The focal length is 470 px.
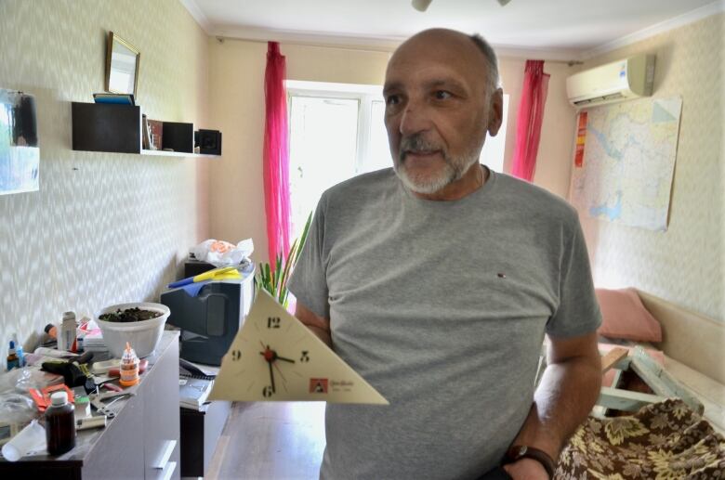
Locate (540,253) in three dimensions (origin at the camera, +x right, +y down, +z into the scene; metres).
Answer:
(0.34, 0.03, 0.91)

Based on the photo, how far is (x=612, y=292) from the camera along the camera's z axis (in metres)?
3.52

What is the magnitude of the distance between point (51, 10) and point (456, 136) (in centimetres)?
144

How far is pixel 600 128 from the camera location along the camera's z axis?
13.4 feet

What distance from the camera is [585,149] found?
14.0ft

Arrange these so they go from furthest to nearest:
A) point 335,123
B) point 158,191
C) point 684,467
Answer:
1. point 335,123
2. point 158,191
3. point 684,467

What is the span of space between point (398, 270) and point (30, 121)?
4.01 feet

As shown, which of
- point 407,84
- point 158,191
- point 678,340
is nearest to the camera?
point 407,84

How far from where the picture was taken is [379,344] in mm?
887

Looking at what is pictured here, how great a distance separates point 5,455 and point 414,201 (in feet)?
3.31

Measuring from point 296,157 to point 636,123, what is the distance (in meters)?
2.87

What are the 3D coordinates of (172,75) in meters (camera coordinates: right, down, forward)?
(-1.17, -1.02, 2.91)

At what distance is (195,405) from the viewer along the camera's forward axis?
2305 millimetres

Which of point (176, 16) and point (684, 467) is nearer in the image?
point (684, 467)

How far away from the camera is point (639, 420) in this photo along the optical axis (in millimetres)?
2104

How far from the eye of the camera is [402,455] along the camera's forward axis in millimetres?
858

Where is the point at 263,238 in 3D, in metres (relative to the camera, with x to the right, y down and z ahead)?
(-0.90, -0.02, 4.27)

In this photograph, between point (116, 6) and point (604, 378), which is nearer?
point (116, 6)

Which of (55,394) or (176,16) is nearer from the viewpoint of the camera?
(55,394)

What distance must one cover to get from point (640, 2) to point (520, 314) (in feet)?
10.00

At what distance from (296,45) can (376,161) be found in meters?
1.26

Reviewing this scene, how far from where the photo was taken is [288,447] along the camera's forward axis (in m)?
2.77

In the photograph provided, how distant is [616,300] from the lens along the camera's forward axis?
11.4 feet
